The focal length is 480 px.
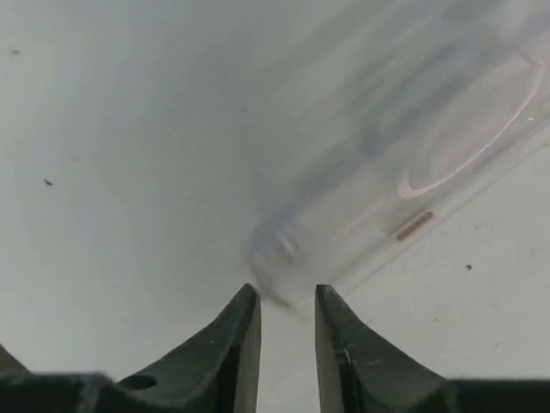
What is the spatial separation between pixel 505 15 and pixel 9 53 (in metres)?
0.151

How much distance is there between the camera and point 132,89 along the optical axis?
0.444ft

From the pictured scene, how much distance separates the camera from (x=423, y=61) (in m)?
0.156

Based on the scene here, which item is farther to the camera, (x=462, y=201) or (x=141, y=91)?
(x=462, y=201)

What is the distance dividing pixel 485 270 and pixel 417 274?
0.110 feet

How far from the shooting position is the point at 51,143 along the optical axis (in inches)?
5.28

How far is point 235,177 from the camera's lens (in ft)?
0.497

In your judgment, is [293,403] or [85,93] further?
[293,403]

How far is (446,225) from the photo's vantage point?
181 millimetres

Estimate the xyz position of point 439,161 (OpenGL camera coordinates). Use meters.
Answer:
(0.059, 0.016, -0.171)

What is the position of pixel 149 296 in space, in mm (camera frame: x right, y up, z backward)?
(-41, -30, -157)

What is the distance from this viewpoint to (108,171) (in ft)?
0.461

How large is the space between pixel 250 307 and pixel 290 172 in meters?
0.046

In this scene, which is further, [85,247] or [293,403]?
[293,403]

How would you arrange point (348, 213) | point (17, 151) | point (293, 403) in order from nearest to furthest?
1. point (17, 151)
2. point (348, 213)
3. point (293, 403)

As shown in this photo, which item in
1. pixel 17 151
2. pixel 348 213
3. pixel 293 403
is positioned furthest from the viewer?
pixel 293 403

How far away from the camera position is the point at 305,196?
6.33 inches

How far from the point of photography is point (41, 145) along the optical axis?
5.25 inches

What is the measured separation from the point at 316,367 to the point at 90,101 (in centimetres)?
12.7

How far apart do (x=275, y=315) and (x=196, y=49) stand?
0.094 m

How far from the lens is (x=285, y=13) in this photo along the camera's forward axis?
5.51 inches

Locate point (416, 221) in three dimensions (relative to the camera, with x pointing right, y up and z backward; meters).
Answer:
(0.053, -0.006, -0.176)

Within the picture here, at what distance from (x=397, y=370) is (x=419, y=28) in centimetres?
11.5
